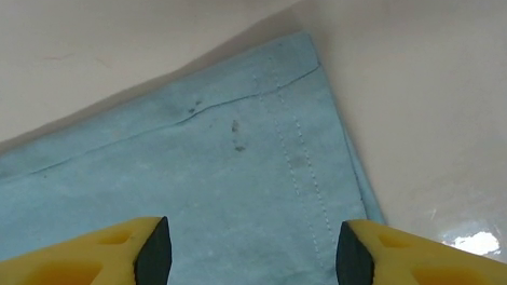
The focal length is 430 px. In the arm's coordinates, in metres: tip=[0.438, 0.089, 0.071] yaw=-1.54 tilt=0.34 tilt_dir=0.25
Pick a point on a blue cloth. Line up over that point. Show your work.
Blue cloth: at (236, 151)
Going straight down, the gripper lands at: (265, 163)
Gap right in the image ≈ -0.010 m
Gap up in the image ≈ 0.004 m
Image right, in the arm's axes = (cos(yaw), sin(yaw)) = (cos(-1.54), sin(-1.54)) = (0.031, -1.000)
Image up, in the arm's axes = (-sin(yaw), cos(yaw)) = (1.000, 0.031)
Move = gap right × image right + gap up × image up = -0.010 × (0.031, -1.000) + 0.004 × (1.000, 0.031) = (0.004, 0.010) m
Goal = tip + move = (0.438, 0.089) + (0.004, 0.010) = (0.442, 0.099) m
Distance to move = √(0.004² + 0.010²) = 0.011 m
Already lined up (within 0.02 m)? 0.011 < 0.02, so yes
